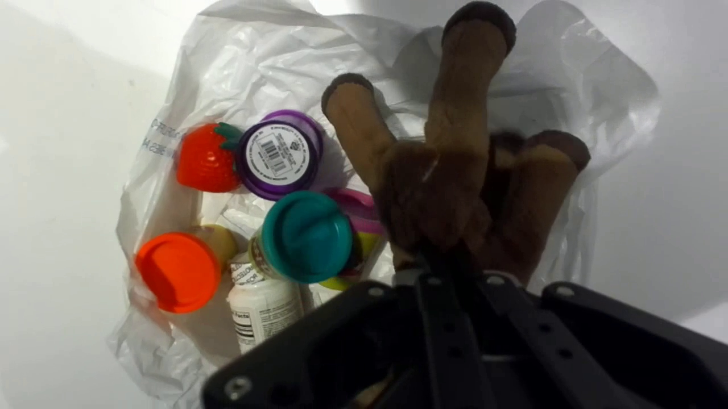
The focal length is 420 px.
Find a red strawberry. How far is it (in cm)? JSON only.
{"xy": [206, 171], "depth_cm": 25.3}
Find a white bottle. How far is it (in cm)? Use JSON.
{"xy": [264, 299], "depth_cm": 26.9}
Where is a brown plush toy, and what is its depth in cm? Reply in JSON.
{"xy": [471, 188], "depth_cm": 15.3}
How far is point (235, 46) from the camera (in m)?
0.25
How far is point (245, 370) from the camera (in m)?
0.09
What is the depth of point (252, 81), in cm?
26.0
